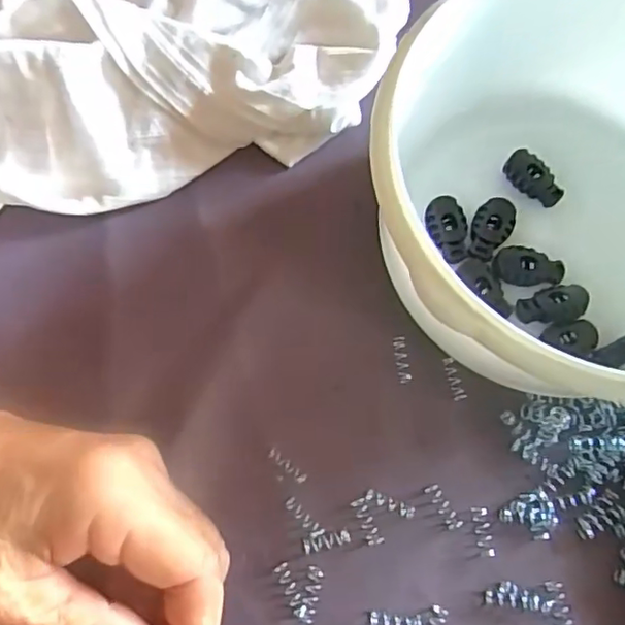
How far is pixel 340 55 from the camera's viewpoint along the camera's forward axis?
0.262m

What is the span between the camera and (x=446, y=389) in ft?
0.819

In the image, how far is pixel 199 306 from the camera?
0.254 metres

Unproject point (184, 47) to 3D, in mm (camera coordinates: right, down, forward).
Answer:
(-54, -111, 255)

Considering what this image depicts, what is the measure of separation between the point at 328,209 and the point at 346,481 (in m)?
0.116

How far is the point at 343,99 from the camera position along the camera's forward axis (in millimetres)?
266

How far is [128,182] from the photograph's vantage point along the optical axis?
0.262 meters

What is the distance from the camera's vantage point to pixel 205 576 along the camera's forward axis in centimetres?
18.6

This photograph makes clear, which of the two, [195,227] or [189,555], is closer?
[189,555]

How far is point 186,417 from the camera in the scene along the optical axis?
0.241m

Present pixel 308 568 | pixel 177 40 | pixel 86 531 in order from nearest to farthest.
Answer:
1. pixel 86 531
2. pixel 308 568
3. pixel 177 40

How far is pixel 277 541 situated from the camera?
232 millimetres

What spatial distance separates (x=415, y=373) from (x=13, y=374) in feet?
0.529

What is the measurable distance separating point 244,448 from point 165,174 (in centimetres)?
12.3

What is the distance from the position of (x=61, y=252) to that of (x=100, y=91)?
70 mm

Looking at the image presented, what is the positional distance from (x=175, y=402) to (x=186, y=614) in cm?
8.1

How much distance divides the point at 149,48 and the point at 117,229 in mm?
77

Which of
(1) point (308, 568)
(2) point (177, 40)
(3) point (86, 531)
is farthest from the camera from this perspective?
(2) point (177, 40)

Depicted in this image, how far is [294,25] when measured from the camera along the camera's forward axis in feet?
0.863

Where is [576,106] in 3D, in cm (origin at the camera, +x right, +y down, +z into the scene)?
(11.8, -9.2, 27.2)

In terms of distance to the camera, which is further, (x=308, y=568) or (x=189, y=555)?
(x=308, y=568)

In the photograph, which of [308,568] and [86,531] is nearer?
[86,531]

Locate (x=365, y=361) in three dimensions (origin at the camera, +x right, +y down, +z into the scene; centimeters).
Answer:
(2.2, 2.0, 25.1)
